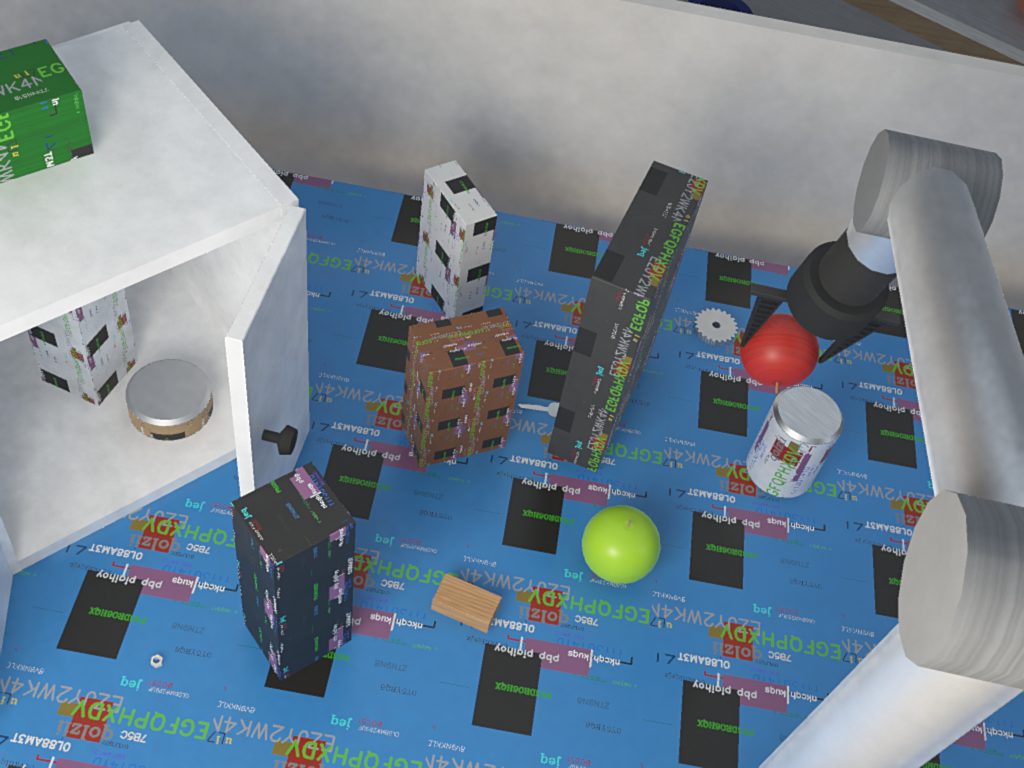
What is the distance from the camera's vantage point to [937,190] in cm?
80.1

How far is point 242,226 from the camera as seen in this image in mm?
1026

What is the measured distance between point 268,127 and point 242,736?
32.13 inches

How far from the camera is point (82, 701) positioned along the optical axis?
109.6 centimetres

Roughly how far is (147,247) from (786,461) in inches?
26.29

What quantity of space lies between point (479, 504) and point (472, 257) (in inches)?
10.55

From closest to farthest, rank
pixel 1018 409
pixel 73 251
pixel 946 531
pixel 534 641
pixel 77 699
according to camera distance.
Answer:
pixel 946 531, pixel 1018 409, pixel 73 251, pixel 77 699, pixel 534 641

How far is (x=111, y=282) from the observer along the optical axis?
97.3 centimetres

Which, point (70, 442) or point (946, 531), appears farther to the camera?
point (70, 442)

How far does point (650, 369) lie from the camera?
4.624ft

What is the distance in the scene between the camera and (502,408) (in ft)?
4.119

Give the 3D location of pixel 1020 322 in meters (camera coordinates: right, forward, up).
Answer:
(0.632, 1.527, 0.076)

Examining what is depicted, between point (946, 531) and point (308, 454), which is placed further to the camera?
point (308, 454)

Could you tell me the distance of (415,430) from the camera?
49.77 inches

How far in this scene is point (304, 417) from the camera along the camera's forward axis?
1.257 meters

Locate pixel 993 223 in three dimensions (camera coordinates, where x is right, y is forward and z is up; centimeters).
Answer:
(60.5, 154.4, 20.2)

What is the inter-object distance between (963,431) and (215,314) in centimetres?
93.0
